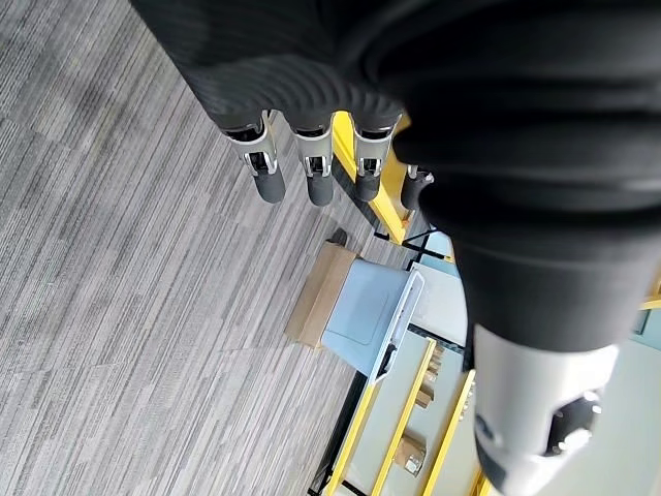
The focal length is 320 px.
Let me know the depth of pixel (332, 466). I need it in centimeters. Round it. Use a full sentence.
From the viewpoint of this photo, pixel (332, 466) is 207cm away.
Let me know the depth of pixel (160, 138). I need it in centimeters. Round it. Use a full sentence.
From the viewpoint of this photo, pixel (160, 138) is 53cm away.
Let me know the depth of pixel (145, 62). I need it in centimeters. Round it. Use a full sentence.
From the viewpoint of this photo, pixel (145, 62) is 48cm away.
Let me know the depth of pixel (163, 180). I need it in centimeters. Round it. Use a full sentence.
From the viewpoint of this photo, pixel (163, 180) is 56cm away.
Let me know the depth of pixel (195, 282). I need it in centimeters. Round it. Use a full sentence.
From the viewpoint of this photo, pixel (195, 282) is 70cm away.
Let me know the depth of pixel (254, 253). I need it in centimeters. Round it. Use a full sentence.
From the viewpoint of this photo, pixel (254, 253) is 83cm away.
